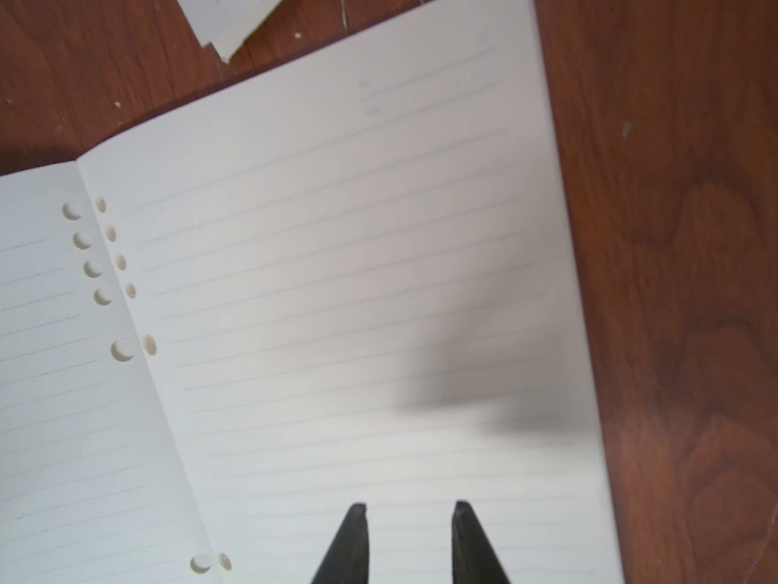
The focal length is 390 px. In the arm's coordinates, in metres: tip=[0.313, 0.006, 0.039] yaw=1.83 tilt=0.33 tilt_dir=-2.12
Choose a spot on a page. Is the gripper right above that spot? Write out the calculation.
Page: pixel (338, 209)
Spot straight below the gripper: (442, 459)
Offset right in the image ~ -0.032 m
Offset up in the image ~ 0.072 m
Image right, in the arm's axes = (cos(yaw), sin(yaw)) = (cos(1.83), sin(1.83)) = (-0.256, 0.967)
Image up, in the arm's axes = (-sin(yaw), cos(yaw)) = (-0.967, -0.256)
Move = offset right * image right + offset up * image up = -0.032 * (-0.256, 0.967) + 0.072 * (-0.967, -0.256) = (-0.061, -0.049) m
Goal = tip + move = (0.313, 0.006) + (-0.061, -0.049) = (0.252, -0.043) m
Distance to move = sqrt((-0.061)**2 + (-0.049)**2) = 0.078 m
Lined up (within 0.02 m)? 0.078 >= 0.02, so no
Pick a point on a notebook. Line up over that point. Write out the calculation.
Notebook: pixel (216, 331)
Spot straight below the gripper: (442, 459)
Offset right in the image ~ -0.078 m
Offset up in the image ~ 0.034 m
Image right, in the arm's axes = (cos(yaw), sin(yaw)) = (cos(1.83), sin(1.83)) = (-0.256, 0.967)
Image up, in the arm's axes = (-sin(yaw), cos(yaw)) = (-0.967, -0.256)
Move = offset right * image right + offset up * image up = -0.078 * (-0.256, 0.967) + 0.034 * (-0.967, -0.256) = (-0.013, -0.084) m
Goal = tip + move = (0.313, 0.006) + (-0.013, -0.084) = (0.300, -0.078) m
Distance to move = sqrt((-0.013)**2 + (-0.084)**2) = 0.085 m
Lined up before the move (within 0.02 m)? 0.085 >= 0.02, so no
